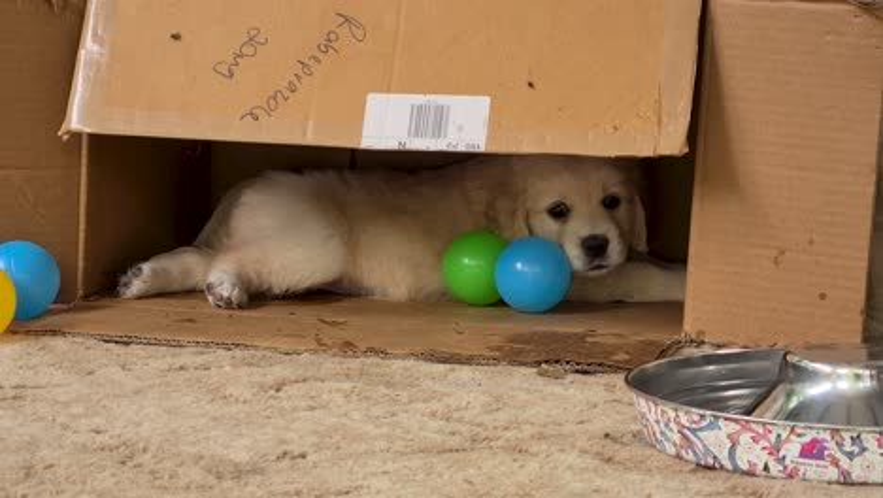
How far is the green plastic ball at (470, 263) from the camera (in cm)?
252.7
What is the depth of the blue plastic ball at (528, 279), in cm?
243.6
